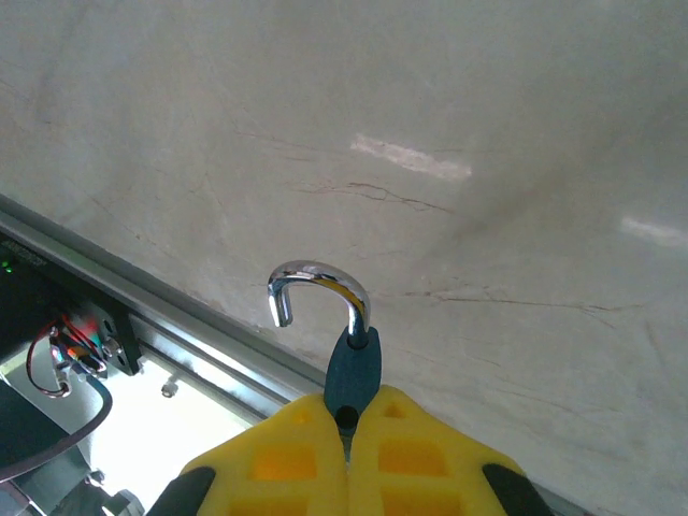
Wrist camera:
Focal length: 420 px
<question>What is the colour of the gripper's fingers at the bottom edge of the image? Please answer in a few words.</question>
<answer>Yellow, with black parts</answer>
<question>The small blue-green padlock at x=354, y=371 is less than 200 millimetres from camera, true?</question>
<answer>Yes.</answer>
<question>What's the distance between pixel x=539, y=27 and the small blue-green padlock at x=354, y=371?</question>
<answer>Around 83 millimetres.</answer>
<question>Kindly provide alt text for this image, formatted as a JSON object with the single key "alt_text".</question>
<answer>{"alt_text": "A yellow gripper holds a small padlock with an open metal shackle above a veined, stone-like surface, with wiring and metal framing at the lower left."}</answer>
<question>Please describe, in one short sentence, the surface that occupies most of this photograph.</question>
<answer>It is a smooth, greyish-beige surface with a marble-like appearance and thin brownish veins or cracks.</answer>
